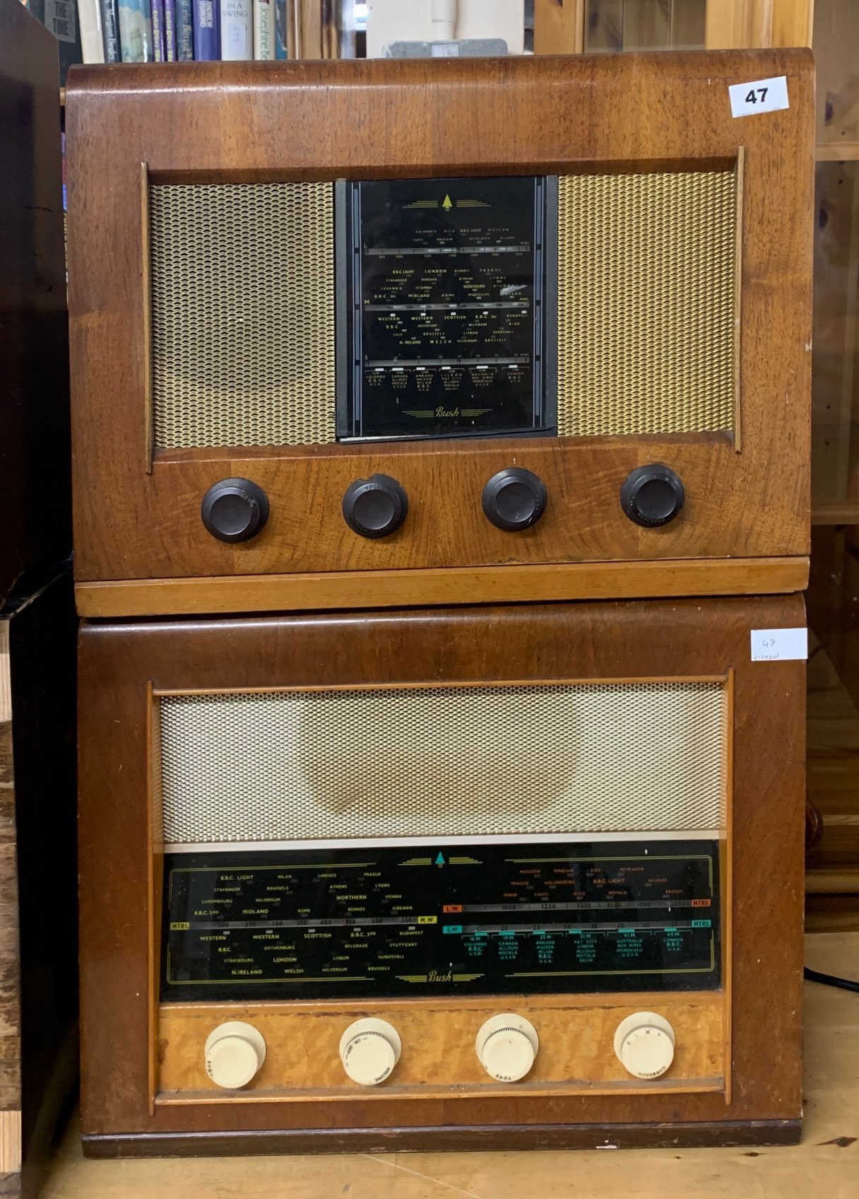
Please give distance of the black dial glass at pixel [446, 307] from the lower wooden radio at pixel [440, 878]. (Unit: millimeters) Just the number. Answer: 388
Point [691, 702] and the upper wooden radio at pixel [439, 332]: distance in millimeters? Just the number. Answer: 305
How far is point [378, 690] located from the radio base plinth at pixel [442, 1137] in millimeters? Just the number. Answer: 313
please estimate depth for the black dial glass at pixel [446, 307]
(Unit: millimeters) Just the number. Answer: 1138
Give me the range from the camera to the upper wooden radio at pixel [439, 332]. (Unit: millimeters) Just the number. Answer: 1141
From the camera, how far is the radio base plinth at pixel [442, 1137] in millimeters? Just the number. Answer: 1181
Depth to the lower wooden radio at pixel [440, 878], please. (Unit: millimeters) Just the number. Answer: 1179
